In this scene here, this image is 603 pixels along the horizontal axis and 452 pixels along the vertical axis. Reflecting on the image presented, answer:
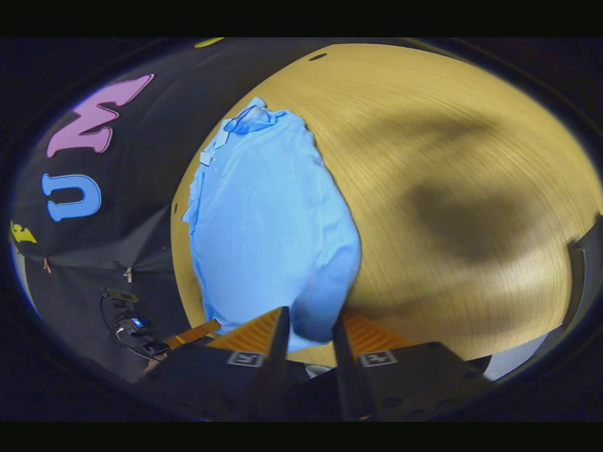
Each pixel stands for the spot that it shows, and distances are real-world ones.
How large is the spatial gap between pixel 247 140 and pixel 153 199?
629 millimetres

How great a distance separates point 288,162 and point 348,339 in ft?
0.68

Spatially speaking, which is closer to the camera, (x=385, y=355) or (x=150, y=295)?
(x=385, y=355)

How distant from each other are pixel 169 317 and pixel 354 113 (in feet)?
4.53

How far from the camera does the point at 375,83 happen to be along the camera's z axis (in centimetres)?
15.6

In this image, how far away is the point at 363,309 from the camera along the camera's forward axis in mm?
150

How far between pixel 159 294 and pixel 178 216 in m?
0.56

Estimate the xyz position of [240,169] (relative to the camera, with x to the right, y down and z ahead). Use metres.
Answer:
(-0.100, -0.106, 0.307)

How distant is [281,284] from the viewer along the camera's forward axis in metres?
0.21

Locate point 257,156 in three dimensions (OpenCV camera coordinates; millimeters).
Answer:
(-65, -116, 276)

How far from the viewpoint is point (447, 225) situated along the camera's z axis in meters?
0.11

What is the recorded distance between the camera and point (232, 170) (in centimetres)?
33.1

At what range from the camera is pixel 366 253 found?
15.6cm

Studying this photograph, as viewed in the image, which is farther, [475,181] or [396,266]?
[396,266]

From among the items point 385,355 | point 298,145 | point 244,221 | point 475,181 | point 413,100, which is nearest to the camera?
point 385,355

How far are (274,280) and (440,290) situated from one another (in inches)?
6.68

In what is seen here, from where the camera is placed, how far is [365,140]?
16.4 centimetres

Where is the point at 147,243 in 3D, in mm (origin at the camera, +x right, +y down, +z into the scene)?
(-696, 82, 706)

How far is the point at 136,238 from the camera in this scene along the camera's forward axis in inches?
25.76

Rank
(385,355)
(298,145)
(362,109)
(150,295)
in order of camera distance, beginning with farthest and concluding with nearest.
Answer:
1. (150,295)
2. (298,145)
3. (362,109)
4. (385,355)

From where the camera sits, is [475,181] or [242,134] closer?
[475,181]

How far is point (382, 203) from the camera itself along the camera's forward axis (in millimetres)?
150

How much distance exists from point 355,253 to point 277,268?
99 millimetres
